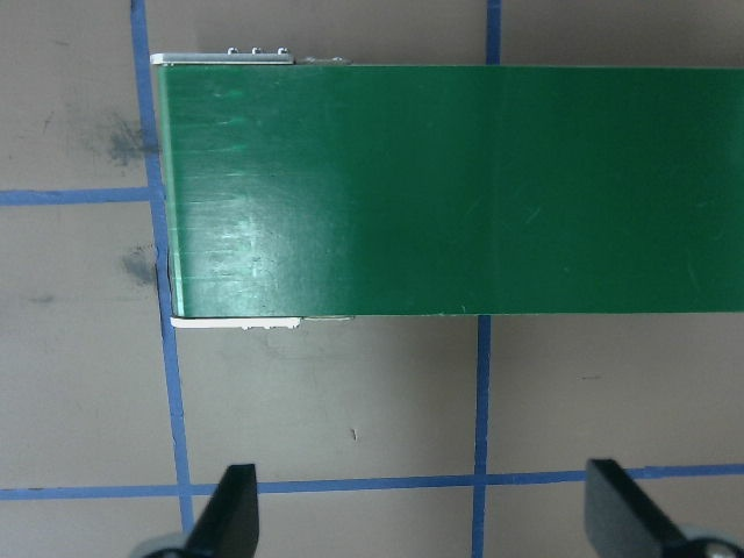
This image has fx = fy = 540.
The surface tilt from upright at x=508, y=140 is 89°.
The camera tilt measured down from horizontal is 78°.
